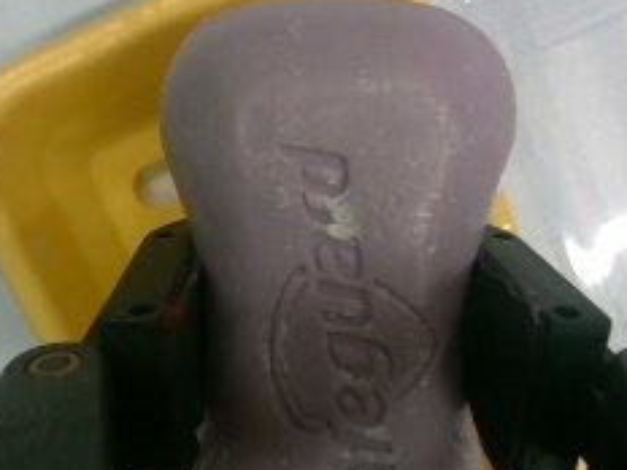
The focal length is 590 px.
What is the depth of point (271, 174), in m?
0.074
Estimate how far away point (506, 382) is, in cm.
7.8
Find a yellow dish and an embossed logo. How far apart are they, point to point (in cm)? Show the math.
Yellow dish: at (60, 147), depth ≈ 12.1 cm
Embossed logo: at (349, 341), depth ≈ 7.8 cm
Difference across the image ≈ 6.4 cm
Depth difference = 12.1 - 7.8 = 4.3 cm
Straight-line distance = √(difference across the image² + depth difference²) = √(6.4² + 4.3²) = 7.7 cm
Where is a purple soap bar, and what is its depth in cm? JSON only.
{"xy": [339, 109], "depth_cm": 7.3}
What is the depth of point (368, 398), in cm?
7.9
